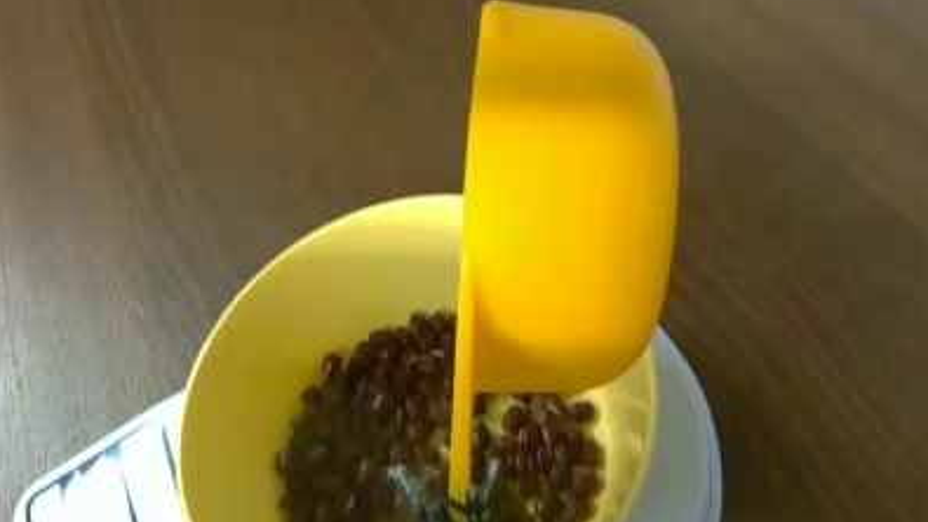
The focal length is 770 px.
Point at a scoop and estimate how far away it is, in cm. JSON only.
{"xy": [572, 142], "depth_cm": 10.2}
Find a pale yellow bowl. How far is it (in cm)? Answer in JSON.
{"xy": [370, 271], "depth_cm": 23.2}
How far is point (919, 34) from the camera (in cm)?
34.8
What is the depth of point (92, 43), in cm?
45.6
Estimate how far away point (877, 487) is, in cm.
23.7
